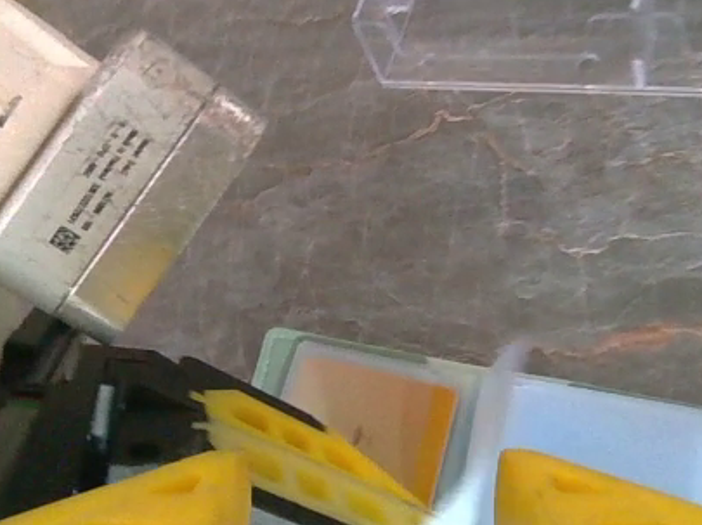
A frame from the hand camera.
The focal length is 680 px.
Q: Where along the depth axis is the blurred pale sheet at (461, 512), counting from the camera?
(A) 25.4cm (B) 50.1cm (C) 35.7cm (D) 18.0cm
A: D
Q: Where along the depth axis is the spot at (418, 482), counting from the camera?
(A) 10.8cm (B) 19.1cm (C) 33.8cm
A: B
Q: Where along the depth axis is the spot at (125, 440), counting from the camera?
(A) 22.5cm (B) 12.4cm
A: B
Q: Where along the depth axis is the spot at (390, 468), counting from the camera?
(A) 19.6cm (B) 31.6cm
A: A
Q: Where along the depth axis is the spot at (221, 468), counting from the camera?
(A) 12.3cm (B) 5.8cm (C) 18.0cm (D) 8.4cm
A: D
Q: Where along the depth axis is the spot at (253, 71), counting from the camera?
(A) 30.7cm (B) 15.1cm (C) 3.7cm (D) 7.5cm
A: A
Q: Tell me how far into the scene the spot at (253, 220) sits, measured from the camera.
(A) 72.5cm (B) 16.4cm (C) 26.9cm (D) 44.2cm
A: C
